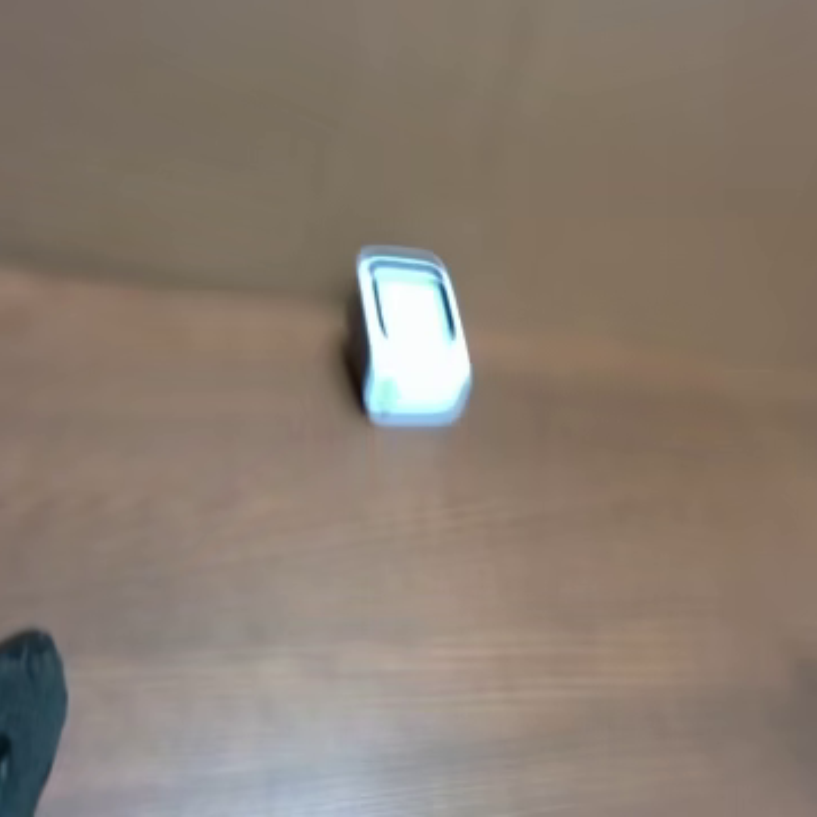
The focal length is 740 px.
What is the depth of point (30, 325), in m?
0.590
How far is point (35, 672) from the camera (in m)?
0.088
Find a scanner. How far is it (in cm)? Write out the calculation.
Position in the image: (414, 337)
Edge pixels: (407, 248), (407, 425)
Span in pixels = 425 - 248 = 177 px
True span: about 15.9 cm
Distance = focal length * true span / span in pixels = 740 * 15.9 / 177 = 66.5 cm
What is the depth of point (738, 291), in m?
0.882
